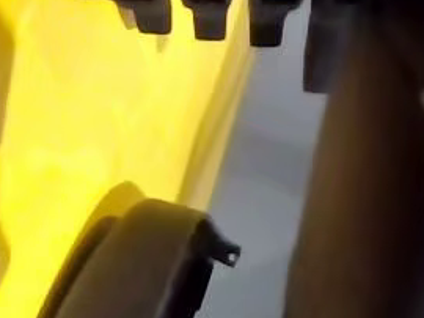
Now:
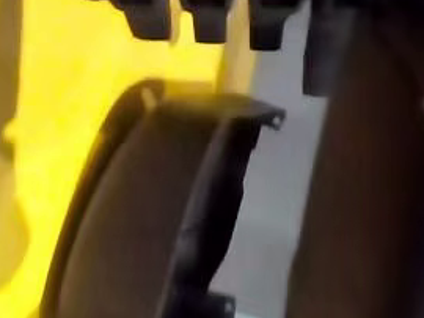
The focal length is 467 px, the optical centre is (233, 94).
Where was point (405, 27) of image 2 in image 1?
on the gripper
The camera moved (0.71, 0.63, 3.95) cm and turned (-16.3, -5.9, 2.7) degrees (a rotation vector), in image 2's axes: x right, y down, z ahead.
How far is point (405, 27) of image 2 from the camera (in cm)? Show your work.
In image 1: it moves with the camera, so can't triangulate
Estimated depth ≈ 4.9 cm
